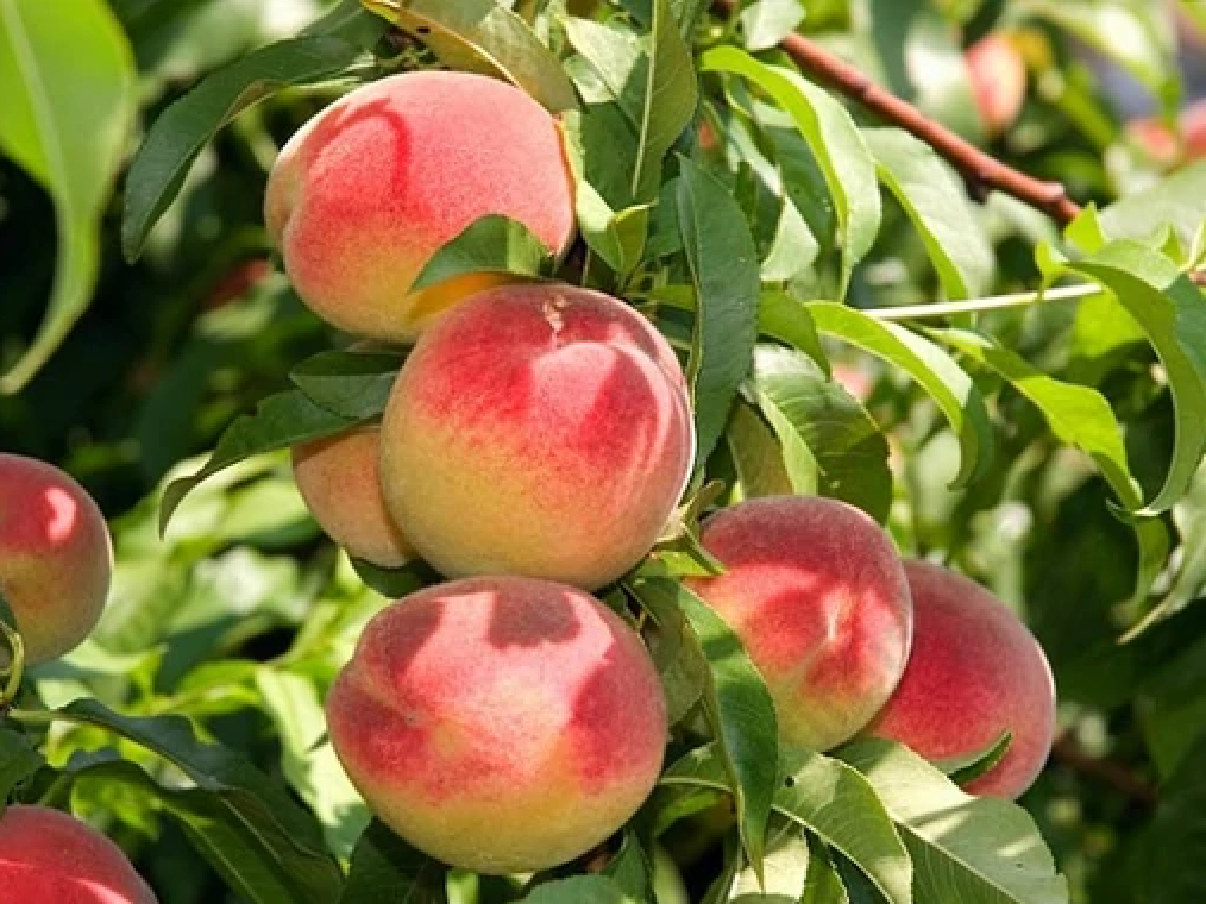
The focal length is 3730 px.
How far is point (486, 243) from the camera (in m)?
0.801
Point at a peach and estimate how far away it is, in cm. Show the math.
Position in the image: (500, 722)
Endpoints: (329, 702), (664, 741)
Size in the image = √((664 - 329)² + (741 - 702)²) = 337 px
Physical size ≈ 7.1 cm
Depth = focal length × physical size / size in the image = 3730 × 7.1 / 337 = 78.6 cm
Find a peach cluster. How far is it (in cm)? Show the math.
Position in the image: (486, 479)
Endpoints: (422, 72), (536, 864)
Size in the image = √((536 - 422)² + (864 - 72)²) = 800 px
Physical size ≈ 17.2 cm
Depth = focal length × physical size / size in the image = 3730 × 17.2 / 800 = 80.2 cm
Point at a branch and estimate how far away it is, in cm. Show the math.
Position in the image: (933, 134)
Endpoints: (783, 41), (1076, 217)
Size in the image = √((1076 - 783)² + (217 - 41)²) = 342 px
Physical size ≈ 9.7 cm
Depth = focal length × physical size / size in the image = 3730 × 9.7 / 342 = 105.8 cm
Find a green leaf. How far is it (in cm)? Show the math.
Position in the image: (717, 298)
Endpoints: (705, 462), (707, 172)
Size in the image = √((707 - 705)² + (462 - 172)²) = 290 px
Physical size ≈ 6.6 cm
Depth = focal length × physical size / size in the image = 3730 × 6.6 / 290 = 84.9 cm
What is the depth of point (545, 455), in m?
0.796
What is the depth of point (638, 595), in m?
0.830
